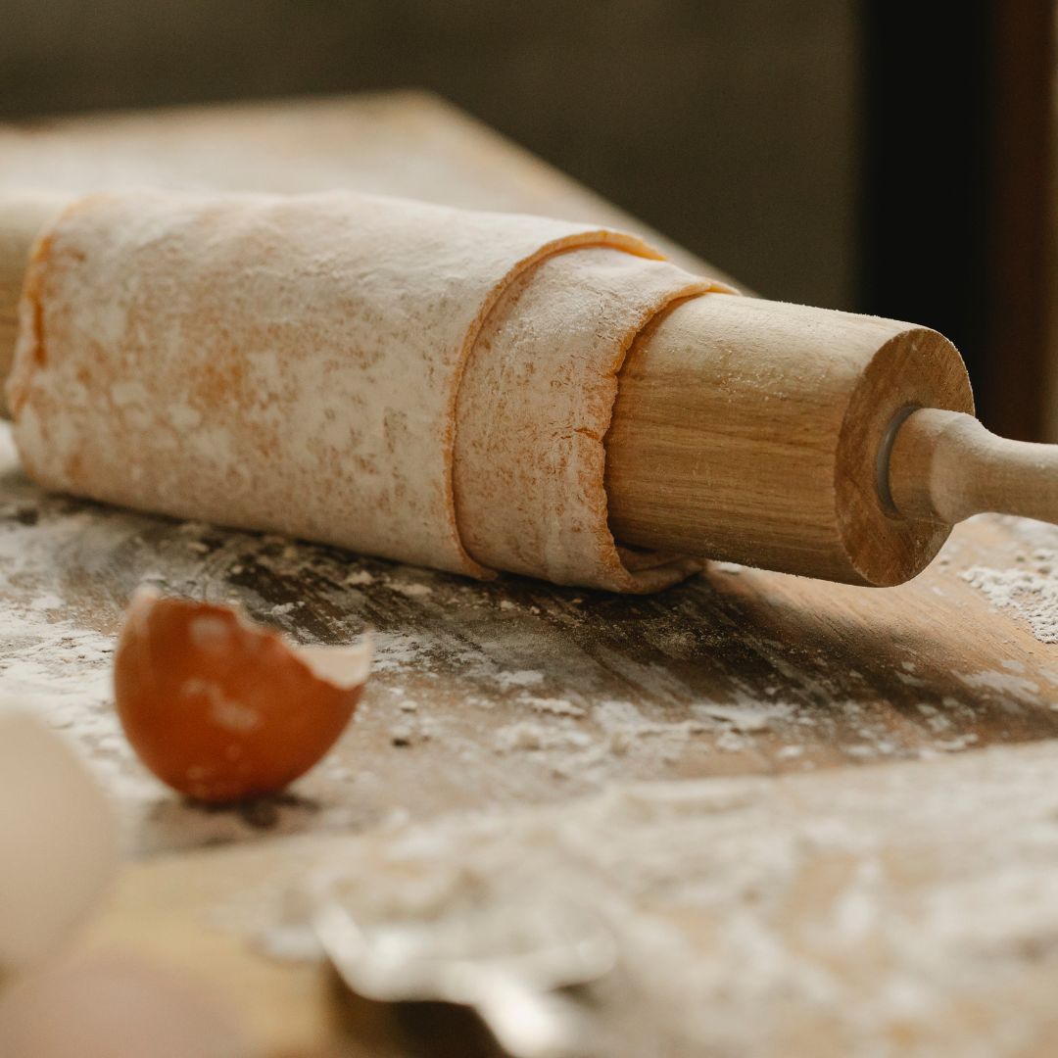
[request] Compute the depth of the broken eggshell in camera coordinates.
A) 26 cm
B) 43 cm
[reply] B) 43 cm
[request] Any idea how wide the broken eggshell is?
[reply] 4 cm
